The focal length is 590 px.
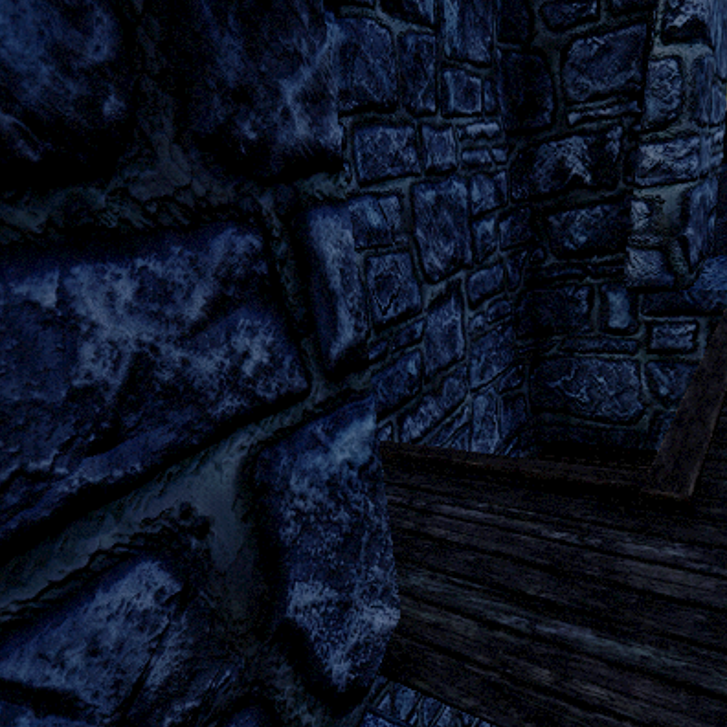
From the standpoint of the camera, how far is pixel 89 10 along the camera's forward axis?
2.78 feet

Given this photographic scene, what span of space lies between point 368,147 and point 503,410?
3.62 meters

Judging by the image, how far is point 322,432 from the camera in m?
1.33

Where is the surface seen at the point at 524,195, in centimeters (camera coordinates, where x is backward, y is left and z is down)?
(-682, -168, -176)

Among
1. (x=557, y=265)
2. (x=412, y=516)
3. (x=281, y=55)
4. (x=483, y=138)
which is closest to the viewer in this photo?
(x=281, y=55)

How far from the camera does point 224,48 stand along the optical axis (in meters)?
1.07

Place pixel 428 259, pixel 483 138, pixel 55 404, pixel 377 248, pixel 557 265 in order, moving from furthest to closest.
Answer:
1. pixel 557 265
2. pixel 483 138
3. pixel 428 259
4. pixel 377 248
5. pixel 55 404

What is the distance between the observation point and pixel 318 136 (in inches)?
51.1

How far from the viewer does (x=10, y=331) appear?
0.74m

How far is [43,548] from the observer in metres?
0.78

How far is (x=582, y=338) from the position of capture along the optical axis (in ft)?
23.3

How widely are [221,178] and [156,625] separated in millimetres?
795

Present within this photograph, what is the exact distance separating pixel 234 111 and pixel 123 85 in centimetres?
23

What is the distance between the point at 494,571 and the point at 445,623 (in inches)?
13.5

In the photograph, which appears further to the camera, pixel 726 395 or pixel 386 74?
pixel 386 74

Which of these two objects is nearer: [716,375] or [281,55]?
[281,55]

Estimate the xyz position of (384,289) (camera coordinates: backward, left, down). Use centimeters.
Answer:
(-464, -13, -55)

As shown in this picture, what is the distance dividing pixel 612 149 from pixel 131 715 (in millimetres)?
6799

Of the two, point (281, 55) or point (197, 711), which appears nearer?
point (197, 711)

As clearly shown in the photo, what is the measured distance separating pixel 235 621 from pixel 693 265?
650 centimetres

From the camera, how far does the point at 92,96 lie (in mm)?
851

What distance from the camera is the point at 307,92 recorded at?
1259 millimetres

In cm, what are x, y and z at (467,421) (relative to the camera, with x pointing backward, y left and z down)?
(-607, -101, 61)
